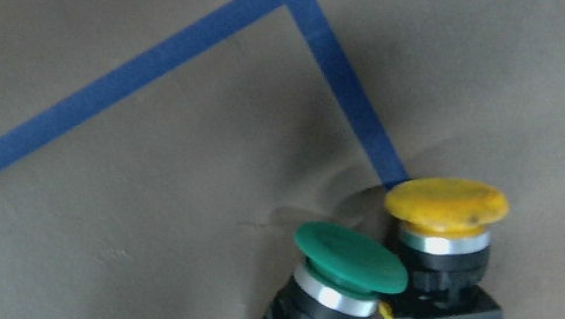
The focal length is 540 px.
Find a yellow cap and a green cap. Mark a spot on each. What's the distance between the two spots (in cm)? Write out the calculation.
Yellow cap: pixel (436, 206), depth ~ 17.1 cm
Green cap: pixel (347, 261), depth ~ 16.2 cm
Offset across the image ~ 3.4 cm
Depth offset = 17.1 - 16.2 = 0.9 cm
Straight-line distance = sqrt(offset across the image**2 + depth offset**2) = sqrt(3.4**2 + 0.9**2) = 3.5 cm
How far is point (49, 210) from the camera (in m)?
0.194
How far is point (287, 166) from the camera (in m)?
0.196
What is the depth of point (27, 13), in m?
0.182
